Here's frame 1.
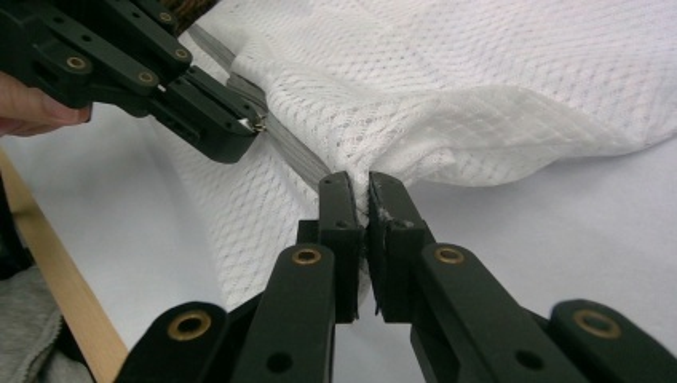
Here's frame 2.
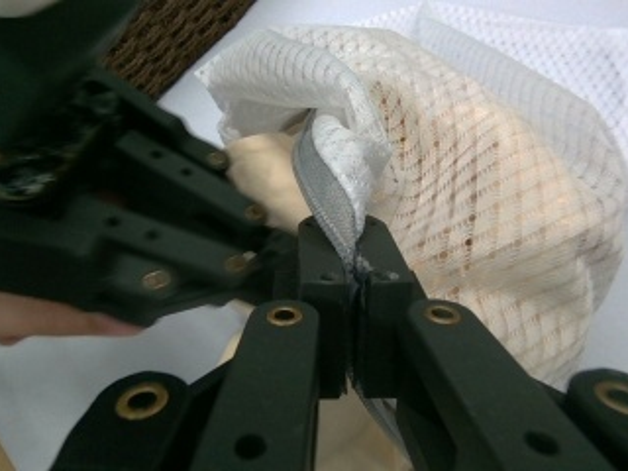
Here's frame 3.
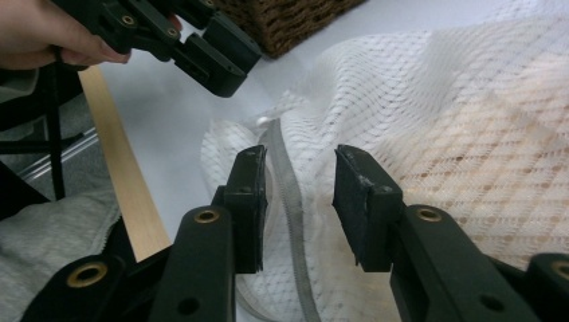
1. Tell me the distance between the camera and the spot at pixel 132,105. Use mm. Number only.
313
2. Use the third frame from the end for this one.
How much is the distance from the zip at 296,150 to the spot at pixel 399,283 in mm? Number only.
81
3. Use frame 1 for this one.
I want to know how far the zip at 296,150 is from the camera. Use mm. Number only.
144
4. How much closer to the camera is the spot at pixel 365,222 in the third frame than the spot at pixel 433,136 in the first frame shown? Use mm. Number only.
53
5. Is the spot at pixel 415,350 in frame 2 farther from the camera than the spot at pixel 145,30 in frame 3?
No.
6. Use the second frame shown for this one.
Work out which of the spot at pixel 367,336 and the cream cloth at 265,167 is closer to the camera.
spot at pixel 367,336
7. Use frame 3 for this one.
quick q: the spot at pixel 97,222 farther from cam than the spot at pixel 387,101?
Yes.
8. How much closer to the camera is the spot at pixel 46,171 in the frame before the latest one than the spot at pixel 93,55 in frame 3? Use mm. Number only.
83
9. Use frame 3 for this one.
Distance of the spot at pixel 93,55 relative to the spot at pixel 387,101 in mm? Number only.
191
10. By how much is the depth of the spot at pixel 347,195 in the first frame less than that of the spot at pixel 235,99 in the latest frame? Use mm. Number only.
185
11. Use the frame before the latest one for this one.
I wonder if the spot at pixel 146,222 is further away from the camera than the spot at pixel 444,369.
Yes.
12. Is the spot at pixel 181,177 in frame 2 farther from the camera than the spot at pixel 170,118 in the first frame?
No.
